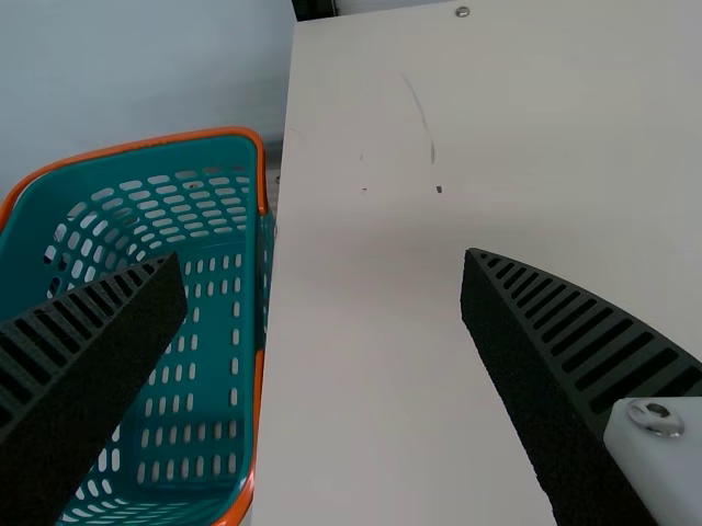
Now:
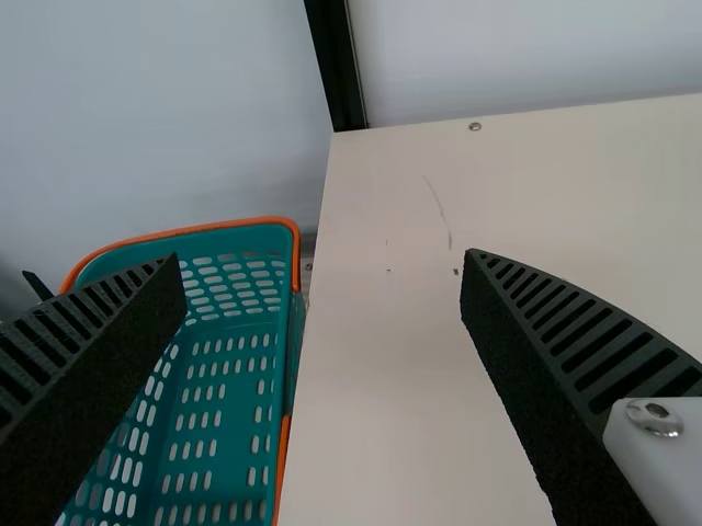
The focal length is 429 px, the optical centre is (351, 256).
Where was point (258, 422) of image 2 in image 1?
[236, 344]
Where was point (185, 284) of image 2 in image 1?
[144, 206]
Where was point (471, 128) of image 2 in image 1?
[457, 14]
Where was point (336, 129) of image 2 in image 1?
[299, 18]
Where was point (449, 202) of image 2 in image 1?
[431, 106]
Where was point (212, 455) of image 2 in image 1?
[191, 378]
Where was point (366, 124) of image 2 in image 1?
[335, 10]
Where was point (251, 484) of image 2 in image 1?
[234, 404]
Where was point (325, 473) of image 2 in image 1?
[302, 410]
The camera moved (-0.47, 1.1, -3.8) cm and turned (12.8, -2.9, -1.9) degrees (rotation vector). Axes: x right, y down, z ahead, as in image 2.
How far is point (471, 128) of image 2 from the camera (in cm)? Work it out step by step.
In image 1: (457, 14)
Lens distortion: small
With the camera's turn undone = (457, 14) rotated by (-12.8, 2.9, 1.9) degrees = (475, 129)
Shift in x = 475 − 471 = 4 px, too small to triangulate
Depth ≈ 49.2 cm
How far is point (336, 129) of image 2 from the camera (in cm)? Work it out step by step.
In image 1: (299, 18)
Lens distortion: small
With the camera's turn undone = (299, 18) rotated by (-12.8, 2.9, 1.9) degrees = (330, 131)
Shift in x = 330 − 336 = -6 px, too small to triangulate
Depth ≈ 53.3 cm
